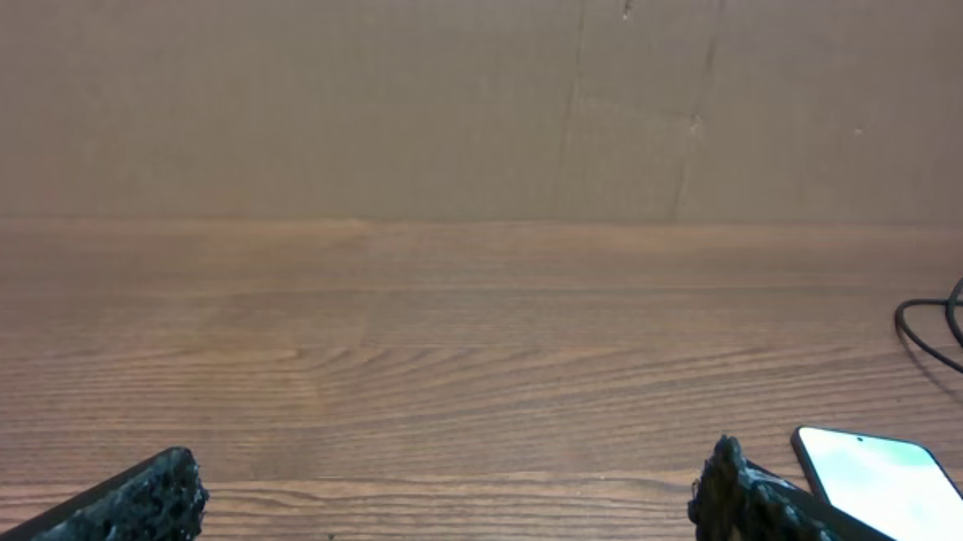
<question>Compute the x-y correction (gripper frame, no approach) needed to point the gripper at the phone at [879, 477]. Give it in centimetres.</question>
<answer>The sideways and vertical offset from the gripper's axis to the phone at [879, 477] is 24.5 cm to the right and 15.7 cm down.</answer>
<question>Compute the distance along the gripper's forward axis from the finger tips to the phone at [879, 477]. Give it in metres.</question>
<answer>Still 0.153 m.</answer>
